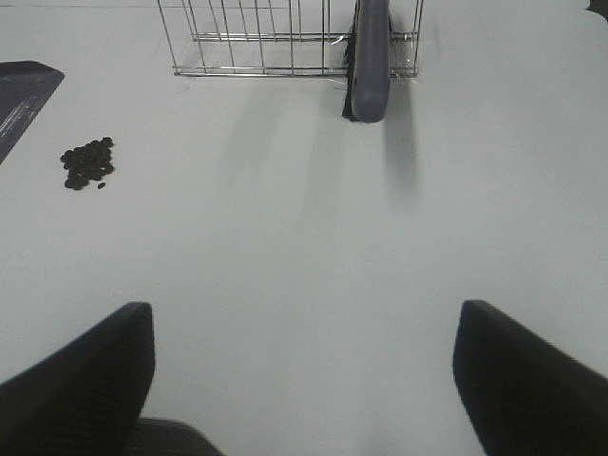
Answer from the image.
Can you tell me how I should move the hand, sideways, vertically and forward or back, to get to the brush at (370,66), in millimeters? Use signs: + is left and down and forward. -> [-56, -46, 275]
